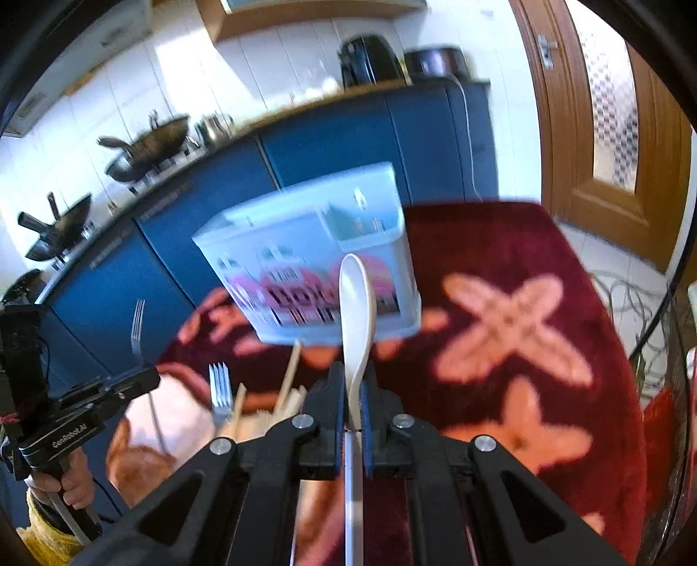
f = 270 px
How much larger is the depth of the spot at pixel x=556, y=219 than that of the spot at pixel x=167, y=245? 56.7 centimeters
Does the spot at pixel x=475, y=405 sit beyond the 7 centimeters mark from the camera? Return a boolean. true
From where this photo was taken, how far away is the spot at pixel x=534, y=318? 20.8 centimeters
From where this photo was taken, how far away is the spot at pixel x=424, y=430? 7.5 centimeters
